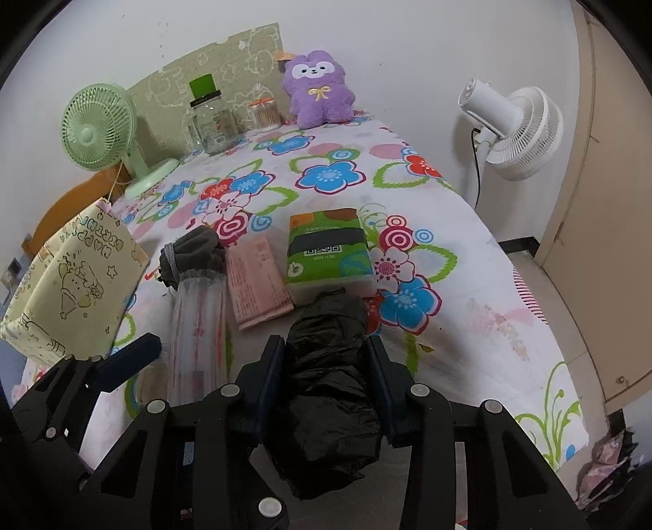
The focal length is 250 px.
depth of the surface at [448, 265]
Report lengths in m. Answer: about 0.162 meters
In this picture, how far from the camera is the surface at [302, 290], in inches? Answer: about 5.8 inches
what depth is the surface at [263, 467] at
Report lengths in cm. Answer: about 9.9 centimeters
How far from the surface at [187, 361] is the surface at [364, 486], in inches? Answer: about 4.6 inches
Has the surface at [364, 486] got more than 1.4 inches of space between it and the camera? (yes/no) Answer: yes
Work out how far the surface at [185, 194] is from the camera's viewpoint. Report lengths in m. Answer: about 0.346 meters
